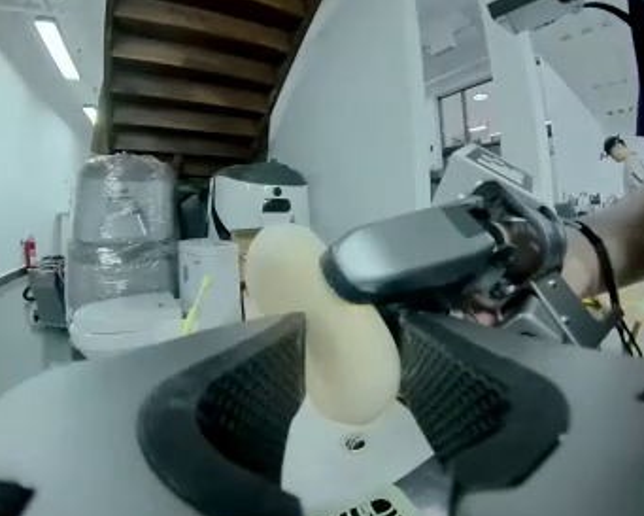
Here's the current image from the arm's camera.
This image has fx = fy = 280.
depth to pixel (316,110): 1722 mm
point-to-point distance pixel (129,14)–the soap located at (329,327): 2023 mm
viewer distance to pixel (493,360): 71 mm
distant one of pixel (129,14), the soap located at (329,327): pixel (129,14)
